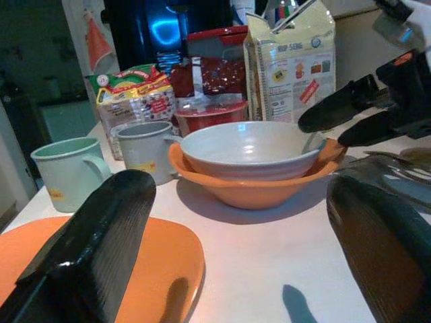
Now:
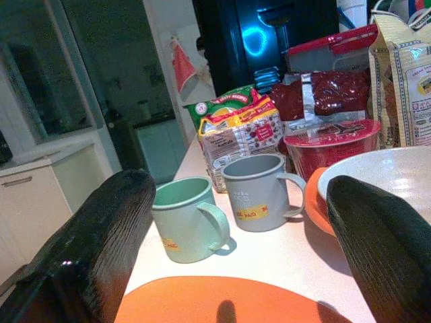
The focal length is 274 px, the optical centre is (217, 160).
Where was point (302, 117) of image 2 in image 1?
[193, 95]
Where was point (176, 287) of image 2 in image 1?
[57, 224]
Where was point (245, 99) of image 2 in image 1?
[146, 76]
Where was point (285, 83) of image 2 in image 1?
[182, 65]
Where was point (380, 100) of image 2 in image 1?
[252, 86]
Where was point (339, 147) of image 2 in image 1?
[213, 118]
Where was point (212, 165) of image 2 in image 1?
[109, 133]
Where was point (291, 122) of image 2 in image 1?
[184, 99]
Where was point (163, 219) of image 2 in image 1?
[50, 170]
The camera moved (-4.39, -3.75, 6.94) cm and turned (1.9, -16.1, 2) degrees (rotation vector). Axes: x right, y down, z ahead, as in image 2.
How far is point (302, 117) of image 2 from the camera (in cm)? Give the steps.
In image 1: (193, 95)
Lens distortion: small
With the camera's turn undone = (193, 95) rotated by (-1.9, 16.1, -2) degrees = (268, 103)
Disparity in x = 268 - 302 = -34 px
Pixels from centre = 268 - 217 = 51 px
Depth = (focal length * move right - pixels from centre * move ahead) / disparity = (274 * (-4.39) - 51 * 6.94) / (-34) = (-1202.86 - 353.94) / (-34) = -1556.8 / (-34) = 45.8 cm
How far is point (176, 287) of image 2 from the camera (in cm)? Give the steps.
In image 1: (57, 224)
Lens distortion: small
With the camera's turn undone = (57, 224) rotated by (-1.9, 16.1, -2) degrees = (149, 230)
Disparity in y = 230 - 287 = -57 px
Pixels from centre = 230 - 160 = 70 px
Depth = (focal length * move down - pixels from centre * move ahead) / disparity = (274 * (-3.75) - 70 * 6.94) / (-57) = (-1027.5 - 485.8) / (-57) = -1513.3 / (-57) = 26.5 cm
